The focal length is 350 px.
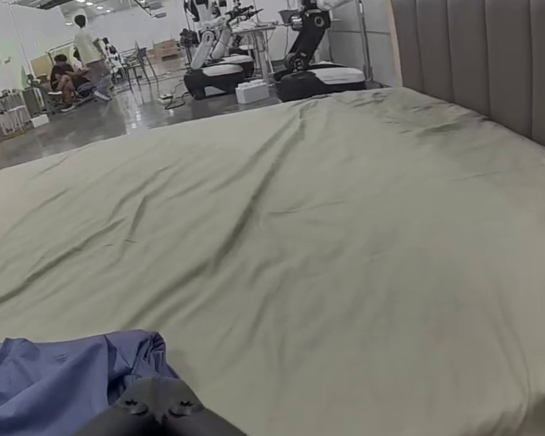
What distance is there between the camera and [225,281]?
0.400 metres

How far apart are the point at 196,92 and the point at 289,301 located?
4.098m

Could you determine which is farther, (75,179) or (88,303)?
(75,179)

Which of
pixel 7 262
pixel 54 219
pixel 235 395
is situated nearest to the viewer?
pixel 235 395

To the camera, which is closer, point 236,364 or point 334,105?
point 236,364

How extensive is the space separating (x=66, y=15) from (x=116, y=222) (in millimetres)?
8374

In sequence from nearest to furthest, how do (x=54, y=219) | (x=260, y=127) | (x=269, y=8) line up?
1. (x=54, y=219)
2. (x=260, y=127)
3. (x=269, y=8)

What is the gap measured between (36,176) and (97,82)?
21.146ft

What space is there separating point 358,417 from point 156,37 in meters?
8.100

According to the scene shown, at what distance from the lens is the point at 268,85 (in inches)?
141.45

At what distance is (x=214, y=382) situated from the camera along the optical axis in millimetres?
281

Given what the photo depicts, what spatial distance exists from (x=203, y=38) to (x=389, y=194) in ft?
13.097

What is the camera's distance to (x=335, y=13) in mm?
3714

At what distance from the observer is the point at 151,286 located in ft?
1.307

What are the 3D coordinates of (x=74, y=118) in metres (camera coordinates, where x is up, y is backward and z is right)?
(1.666, -4.887, -3.063)

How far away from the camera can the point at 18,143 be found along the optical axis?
420.4 cm

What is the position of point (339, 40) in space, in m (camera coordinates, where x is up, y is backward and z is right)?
(2.051, -3.893, 0.901)

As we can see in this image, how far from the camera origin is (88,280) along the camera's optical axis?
0.415 m

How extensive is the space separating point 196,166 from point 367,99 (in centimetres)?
69.1

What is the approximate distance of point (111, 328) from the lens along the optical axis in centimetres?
33.8

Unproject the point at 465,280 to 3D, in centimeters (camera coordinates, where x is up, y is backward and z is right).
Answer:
(-6.4, -37.0, 22.4)

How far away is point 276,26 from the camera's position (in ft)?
12.150

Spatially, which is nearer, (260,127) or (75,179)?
(75,179)
